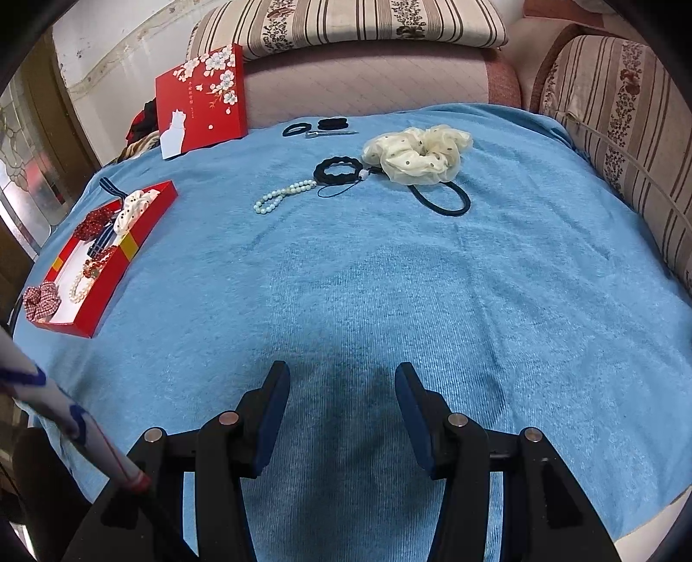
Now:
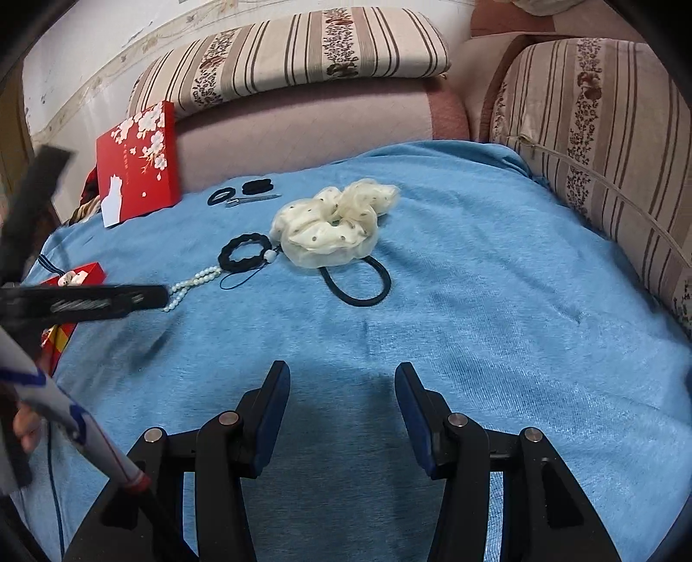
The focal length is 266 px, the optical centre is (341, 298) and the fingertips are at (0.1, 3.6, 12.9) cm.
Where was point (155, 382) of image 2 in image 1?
[262, 264]
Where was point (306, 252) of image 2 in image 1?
[400, 172]
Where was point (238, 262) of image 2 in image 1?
[336, 176]
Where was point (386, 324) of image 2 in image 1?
[471, 228]
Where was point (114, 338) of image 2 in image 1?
[202, 238]
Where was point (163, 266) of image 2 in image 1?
[254, 178]
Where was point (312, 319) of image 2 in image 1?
[409, 220]
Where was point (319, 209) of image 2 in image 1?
[409, 141]
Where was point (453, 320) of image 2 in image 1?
[517, 235]
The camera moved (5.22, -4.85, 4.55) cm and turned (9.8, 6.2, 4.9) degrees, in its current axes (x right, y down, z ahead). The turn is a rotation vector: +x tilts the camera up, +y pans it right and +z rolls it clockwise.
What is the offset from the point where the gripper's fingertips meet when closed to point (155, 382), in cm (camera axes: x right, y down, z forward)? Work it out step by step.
Match in image 1: (262, 264)
Lens distortion: too large to triangulate
Depth ≈ 16.0 cm
Right of the camera ≈ -14.2 cm
Down from the camera ≈ 6.5 cm
From the fingertips = (right, down, depth) - fingertips = (-14.2, 6.5, 16.0) - (0.1, 3.6, 12.9) = (-14.3, 2.9, 3.1) cm
Between the fingers? no
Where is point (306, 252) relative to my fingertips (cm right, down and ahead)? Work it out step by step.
Match in image 1: (400, 172)
Lens distortion: too large to triangulate
Depth ≈ 21.7 cm
Right of the camera = (x - centre x) * depth / focal length = (306 - 341) * 21.7 / 266 = -2.9 cm
Down from the camera = (y - centre y) * depth / focal length = (252 - 298) * 21.7 / 266 = -3.8 cm
From the fingertips = (right, down, depth) - fingertips = (-2.9, -3.8, 21.7) - (0.1, 3.6, 12.9) = (-3.0, -7.4, 8.8) cm
Between the fingers? no
